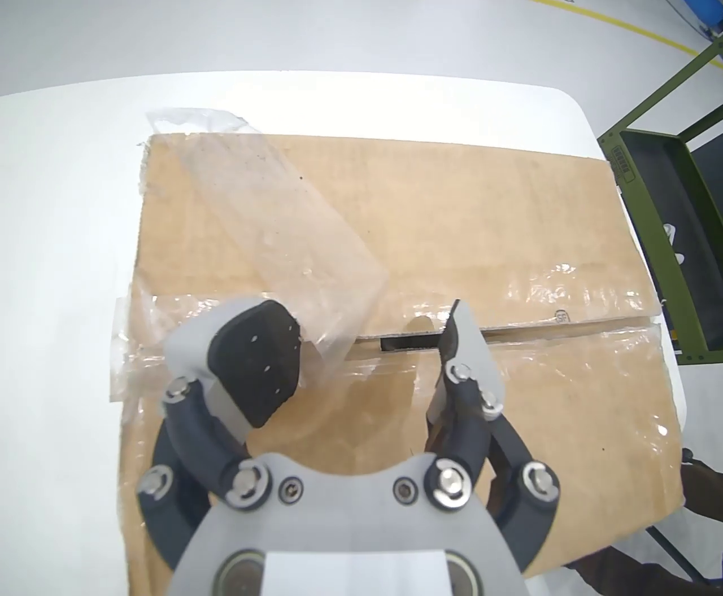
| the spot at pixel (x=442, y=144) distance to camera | 16 centimetres |
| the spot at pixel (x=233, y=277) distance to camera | 13 centimetres |
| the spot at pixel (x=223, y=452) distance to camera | 7 centimetres |
